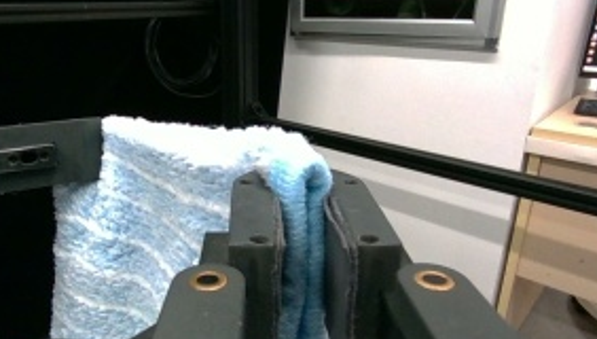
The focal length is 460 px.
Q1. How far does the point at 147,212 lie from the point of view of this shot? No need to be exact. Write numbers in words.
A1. one hundred sixty-nine millimetres

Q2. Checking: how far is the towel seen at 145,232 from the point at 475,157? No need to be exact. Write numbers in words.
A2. one thousand one hundred ninety-five millimetres

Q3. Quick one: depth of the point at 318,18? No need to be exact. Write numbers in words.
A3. one thousand four hundred twenty-one millimetres

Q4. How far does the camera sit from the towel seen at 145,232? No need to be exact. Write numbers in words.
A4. one hundred seventy-one millimetres

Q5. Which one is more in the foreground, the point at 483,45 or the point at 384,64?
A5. the point at 483,45

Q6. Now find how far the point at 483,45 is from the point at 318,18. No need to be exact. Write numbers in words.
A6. four hundred ninety-four millimetres

